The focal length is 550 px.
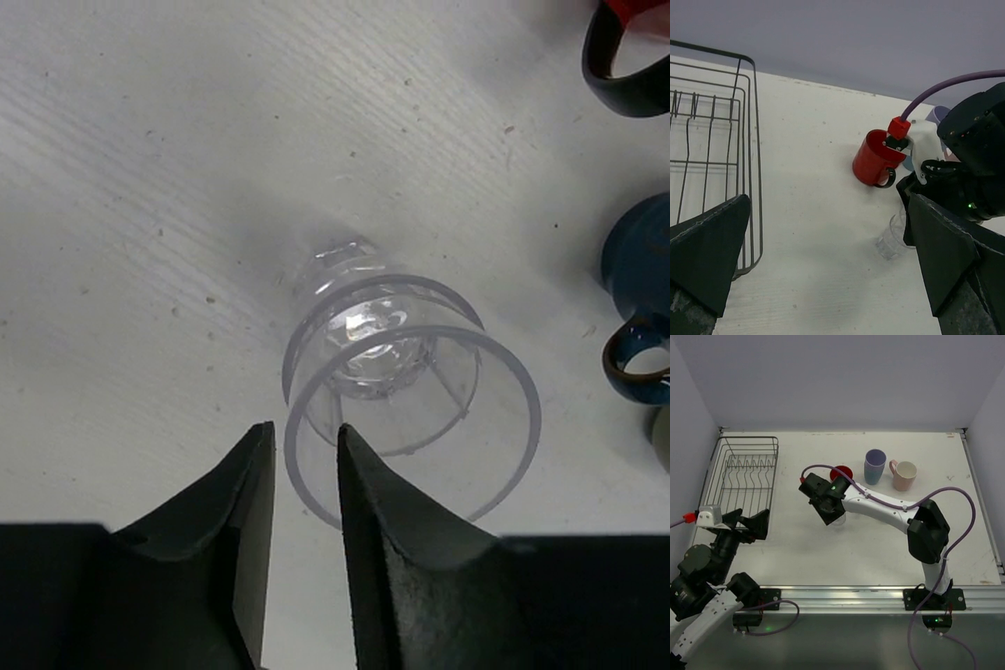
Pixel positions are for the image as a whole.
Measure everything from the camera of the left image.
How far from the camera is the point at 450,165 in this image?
0.212 meters

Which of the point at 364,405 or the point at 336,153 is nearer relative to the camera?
the point at 336,153

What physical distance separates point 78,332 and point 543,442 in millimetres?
225

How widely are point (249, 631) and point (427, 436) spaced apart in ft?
0.573

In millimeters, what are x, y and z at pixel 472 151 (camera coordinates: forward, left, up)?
(211, -52, 69)

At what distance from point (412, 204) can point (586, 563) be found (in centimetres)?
19.5

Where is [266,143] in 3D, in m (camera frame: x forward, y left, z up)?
(0.198, 0.025, 0.069)

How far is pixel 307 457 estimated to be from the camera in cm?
26.3

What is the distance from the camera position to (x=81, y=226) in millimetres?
202

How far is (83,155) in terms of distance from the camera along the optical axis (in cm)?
19.1

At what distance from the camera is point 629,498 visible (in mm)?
308

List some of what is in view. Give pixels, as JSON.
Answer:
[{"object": "clear glass", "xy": [408, 377]}]

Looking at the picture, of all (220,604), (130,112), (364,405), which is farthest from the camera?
(364,405)

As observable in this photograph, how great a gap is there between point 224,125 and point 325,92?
38mm

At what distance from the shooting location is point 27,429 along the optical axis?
236 mm

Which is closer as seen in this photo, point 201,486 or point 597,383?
point 201,486

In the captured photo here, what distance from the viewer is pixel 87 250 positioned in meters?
0.206

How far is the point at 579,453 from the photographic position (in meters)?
0.288
